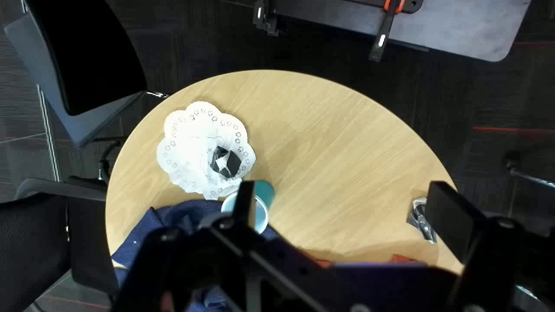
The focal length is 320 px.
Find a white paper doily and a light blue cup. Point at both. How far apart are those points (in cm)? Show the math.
White paper doily: at (201, 129), depth ≈ 70.5 cm
Light blue cup: at (265, 194), depth ≈ 68.9 cm
Gap in the image plane ≈ 20.1 cm
Depth gap = 70.5 − 68.9 = 1.6 cm
Distance = √(gap in the image plane² + depth gap²) = √(20.1² + 1.6²) = 20.2 cm
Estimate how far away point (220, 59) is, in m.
1.44
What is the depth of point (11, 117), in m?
1.62
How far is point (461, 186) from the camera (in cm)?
141.1
